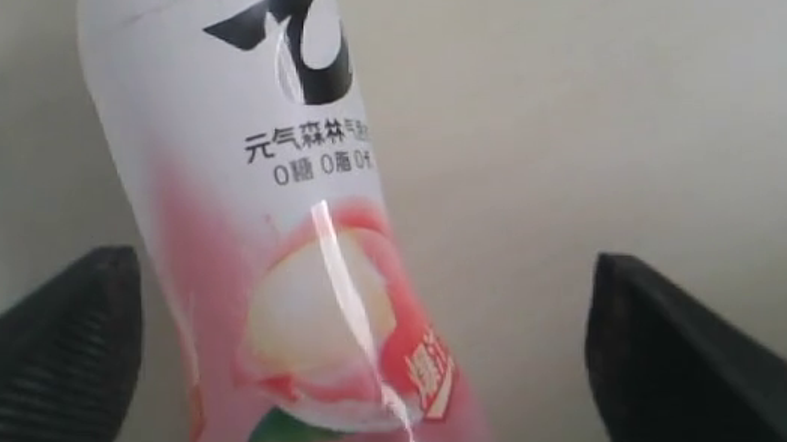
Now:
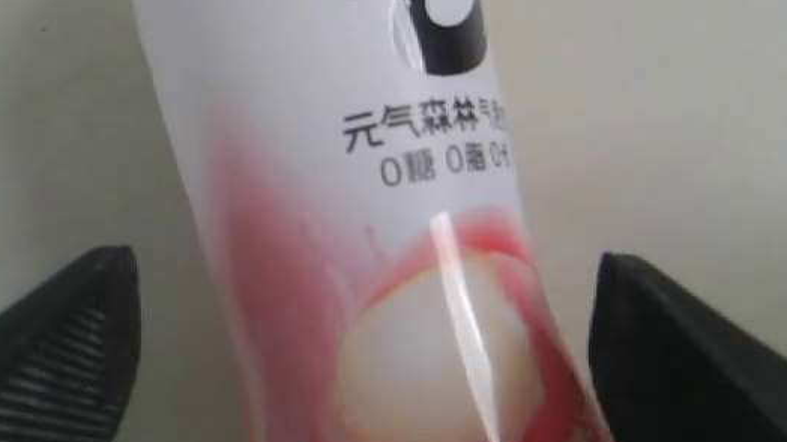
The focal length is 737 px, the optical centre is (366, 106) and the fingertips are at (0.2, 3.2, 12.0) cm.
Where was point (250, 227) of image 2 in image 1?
[180, 223]
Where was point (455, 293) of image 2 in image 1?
[331, 256]
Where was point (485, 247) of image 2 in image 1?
[352, 224]
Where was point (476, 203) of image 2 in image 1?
[345, 194]
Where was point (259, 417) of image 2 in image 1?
[194, 359]
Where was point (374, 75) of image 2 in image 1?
[266, 107]
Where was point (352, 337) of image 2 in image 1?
[258, 292]
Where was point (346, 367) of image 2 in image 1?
[254, 314]
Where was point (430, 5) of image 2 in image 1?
[304, 55]
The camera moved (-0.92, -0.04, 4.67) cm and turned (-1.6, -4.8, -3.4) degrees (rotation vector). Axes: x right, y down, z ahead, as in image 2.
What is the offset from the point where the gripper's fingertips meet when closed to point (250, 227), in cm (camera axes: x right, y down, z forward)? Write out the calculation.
Same point in image 1: (180, 223)
Lens distortion: small
Without the rotation = (180, 223) rotated by (1.6, 4.8, 3.4) degrees = (239, 191)
Disparity in y = 191 − 227 = -36 px
Pixels from centre = 191 − 106 = 85 px
Depth = (focal length × move down − pixels from centre × move ahead) / disparity = (737 × (-0.04) − 85 × 4.67) / (-36) = (-29.48 − 396.95) / (-36) = -426.43 / (-36) = 11.8 cm
Right of the camera = (x − centre x) × depth / focal length = (250 − 366) × 11.8 / 737 = -1.9 cm
Down from the camera = (y − centre y) × depth / focal length = (227 − 106) × 11.8 / 737 = 1.9 cm
Offset = (right, down, depth) − fingertips = (-1.9, 1.9, 11.8) − (0.2, 3.2, 12.0) = (-2.1, -1.3, -0.2) cm
Would the fingertips close on that exact spot? maybe
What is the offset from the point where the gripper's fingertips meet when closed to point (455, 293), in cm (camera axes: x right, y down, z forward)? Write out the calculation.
Same point in image 1: (331, 256)
Lens distortion: small
Without the rotation = (331, 256) rotated by (1.6, 4.8, 3.4) degrees = (385, 234)
Disparity in x = 385 − 455 = -70 px
Pixels from centre = 385 − 366 = 19 px
Depth = (focal length × move right − pixels from centre × move ahead) / disparity = (737 × (-0.92) − 19 × 4.67) / (-70) = (-678.04 − 88.73) / (-70) = -766.77 / (-70) = 11.0 cm
Right of the camera = (x − centre x) × depth / focal length = (455 − 366) × 11.0 / 737 = 1.3 cm
Down from the camera = (y − centre y) × depth / focal length = (293 − 106) × 11.0 / 737 = 2.8 cm
Offset = (right, down, depth) − fingertips = (1.3, 2.8, 11.0) − (0.2, 3.2, 12.0) = (1.1, -0.4, -1.0) cm
Would the fingertips close on that exact spot? yes
